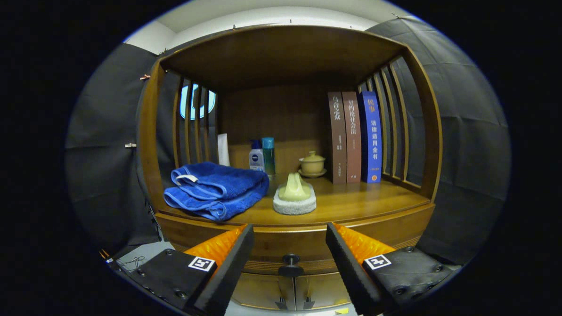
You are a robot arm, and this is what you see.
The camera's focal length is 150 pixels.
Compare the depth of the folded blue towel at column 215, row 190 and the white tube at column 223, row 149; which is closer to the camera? the folded blue towel
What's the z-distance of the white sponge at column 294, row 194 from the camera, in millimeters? 232 millimeters
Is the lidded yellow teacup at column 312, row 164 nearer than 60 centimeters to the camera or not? yes
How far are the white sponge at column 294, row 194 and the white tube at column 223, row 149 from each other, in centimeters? 32.0 centimeters
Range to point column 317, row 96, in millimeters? 498 millimeters
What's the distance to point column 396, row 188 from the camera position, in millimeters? 265 millimeters
